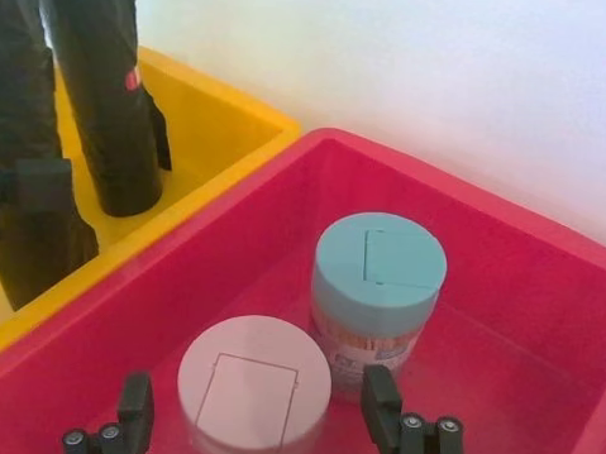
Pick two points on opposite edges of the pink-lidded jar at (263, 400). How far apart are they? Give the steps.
True span ≈ 4.6 cm
Edges: (180, 400), (329, 400)
Apparent span = 329 − 180 = 149 px
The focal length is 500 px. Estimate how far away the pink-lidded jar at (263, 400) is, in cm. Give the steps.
Distance from the camera = focal length × true span / apparent span = 500 × 4.6 / 149 = 15.4 cm
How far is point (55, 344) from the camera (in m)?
0.192
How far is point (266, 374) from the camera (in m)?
0.158
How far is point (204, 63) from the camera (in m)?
0.358
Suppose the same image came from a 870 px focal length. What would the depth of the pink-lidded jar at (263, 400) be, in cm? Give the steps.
Distance from the camera = focal length × true span / apparent span = 870 × 4.6 / 149 = 26.9 cm
